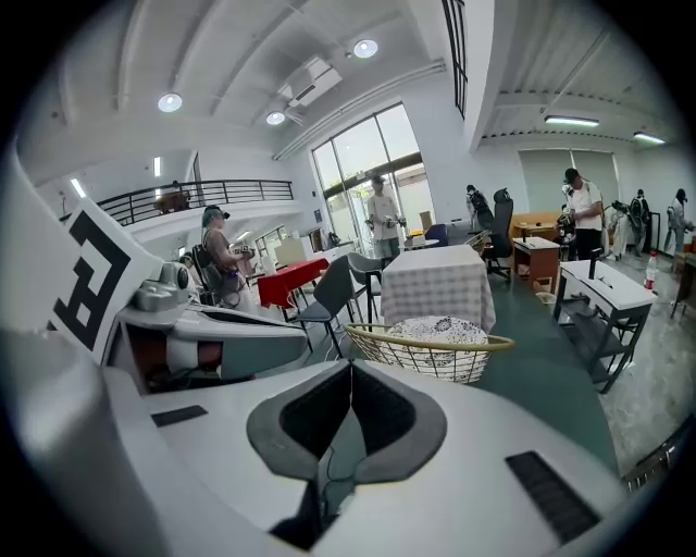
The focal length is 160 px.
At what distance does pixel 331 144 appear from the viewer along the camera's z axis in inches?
186.08

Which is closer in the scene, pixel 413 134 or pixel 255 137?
pixel 413 134

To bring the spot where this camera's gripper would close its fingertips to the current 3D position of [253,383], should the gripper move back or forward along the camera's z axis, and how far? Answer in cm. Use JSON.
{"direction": "back", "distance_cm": 4.6}

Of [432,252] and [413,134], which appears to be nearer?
[432,252]

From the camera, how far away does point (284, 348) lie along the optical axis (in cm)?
10.2

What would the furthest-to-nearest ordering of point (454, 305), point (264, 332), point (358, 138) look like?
point (358, 138) > point (454, 305) > point (264, 332)

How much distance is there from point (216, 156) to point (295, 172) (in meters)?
2.817

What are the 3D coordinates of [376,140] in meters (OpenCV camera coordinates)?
(0.804, -4.172, 4.077)

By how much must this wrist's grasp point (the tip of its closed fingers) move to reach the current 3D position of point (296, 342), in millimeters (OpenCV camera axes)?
(-31, -8, 3)

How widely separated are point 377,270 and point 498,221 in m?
1.794

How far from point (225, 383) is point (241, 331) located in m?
0.034

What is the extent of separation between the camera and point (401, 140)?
12.405ft

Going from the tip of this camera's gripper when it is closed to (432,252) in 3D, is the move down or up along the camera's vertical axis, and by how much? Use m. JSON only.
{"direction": "up", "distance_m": 0.265}

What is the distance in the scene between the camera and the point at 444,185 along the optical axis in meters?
3.547

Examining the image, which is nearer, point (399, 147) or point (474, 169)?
point (474, 169)

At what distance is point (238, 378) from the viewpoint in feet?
0.257

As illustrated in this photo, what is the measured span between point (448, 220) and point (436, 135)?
2313 mm

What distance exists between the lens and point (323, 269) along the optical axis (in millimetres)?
2114

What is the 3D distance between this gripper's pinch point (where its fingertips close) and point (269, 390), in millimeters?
56

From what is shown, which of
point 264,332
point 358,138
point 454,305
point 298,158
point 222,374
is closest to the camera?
point 222,374

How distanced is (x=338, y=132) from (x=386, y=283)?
5.987 meters

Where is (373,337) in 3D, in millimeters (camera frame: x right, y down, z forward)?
(49, 126, 335)

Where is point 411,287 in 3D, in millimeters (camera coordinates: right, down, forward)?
(393, 59, 1013)

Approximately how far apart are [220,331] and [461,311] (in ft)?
3.683

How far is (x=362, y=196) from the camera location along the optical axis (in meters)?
4.849

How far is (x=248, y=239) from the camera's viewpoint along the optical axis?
6551 mm

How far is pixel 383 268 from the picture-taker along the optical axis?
5.648 ft
